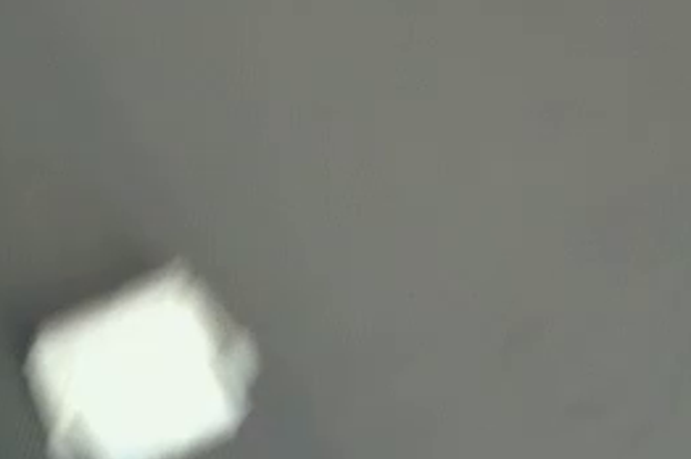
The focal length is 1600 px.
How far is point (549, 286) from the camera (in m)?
0.248
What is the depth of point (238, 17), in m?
0.233
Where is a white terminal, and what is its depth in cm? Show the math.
Location: (138, 375)
Opposite edges: (45, 422), (244, 331)
Size in the image = √((244 − 45)² + (422 − 331)²) = 219 px
Actual size ≈ 3.4 cm
Distance from the camera = focal length × actual size / size in the image = 1600 × 3.4 / 219 = 24.8 cm
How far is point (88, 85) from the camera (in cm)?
23.4
